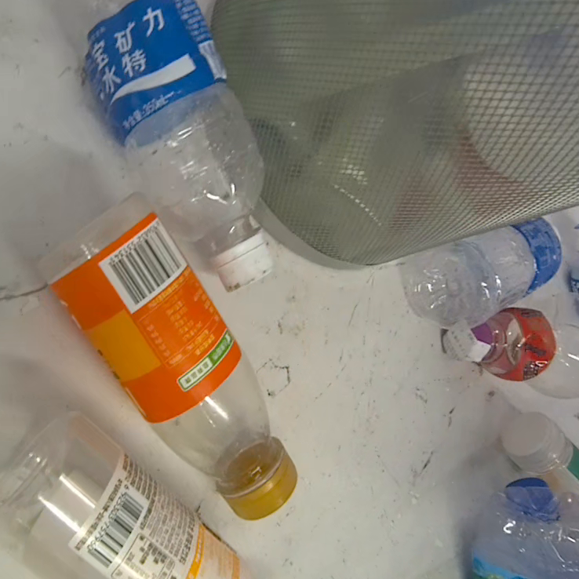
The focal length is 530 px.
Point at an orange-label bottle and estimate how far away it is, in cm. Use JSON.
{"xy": [158, 321], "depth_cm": 22.6}
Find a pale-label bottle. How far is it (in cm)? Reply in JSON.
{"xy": [132, 558], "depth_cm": 20.6}
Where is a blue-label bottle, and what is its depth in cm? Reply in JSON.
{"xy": [165, 85], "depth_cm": 25.1}
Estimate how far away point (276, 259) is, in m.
0.344
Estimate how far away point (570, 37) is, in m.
0.176
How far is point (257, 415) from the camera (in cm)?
26.1
